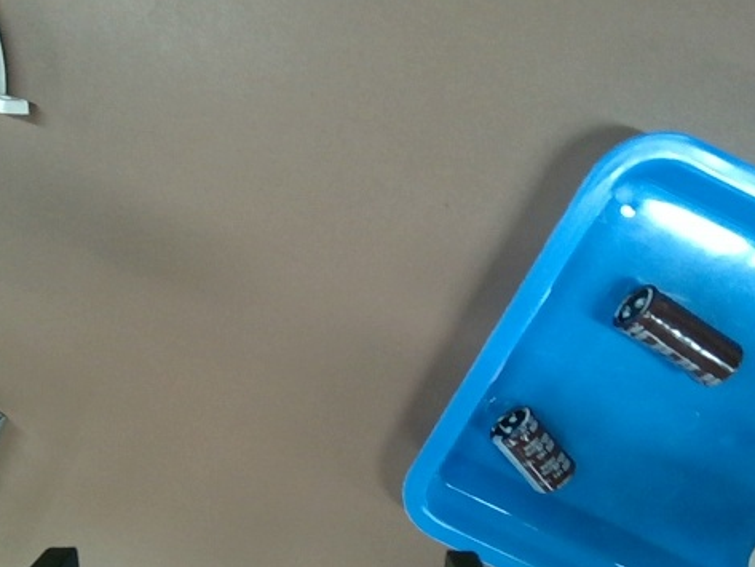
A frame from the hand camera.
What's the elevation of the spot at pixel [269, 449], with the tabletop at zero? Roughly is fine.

0 millimetres

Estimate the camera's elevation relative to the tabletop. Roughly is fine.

369 millimetres

